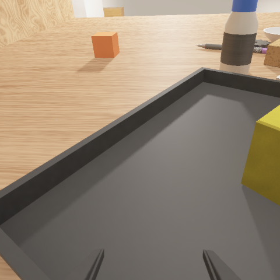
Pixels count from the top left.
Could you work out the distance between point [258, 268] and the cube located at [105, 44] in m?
0.404 m
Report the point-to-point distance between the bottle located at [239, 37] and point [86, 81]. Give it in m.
0.214 m
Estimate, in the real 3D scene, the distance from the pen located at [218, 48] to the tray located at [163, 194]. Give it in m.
0.375 m
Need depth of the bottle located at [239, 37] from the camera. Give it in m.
0.295 m
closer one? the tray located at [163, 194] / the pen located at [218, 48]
the tray
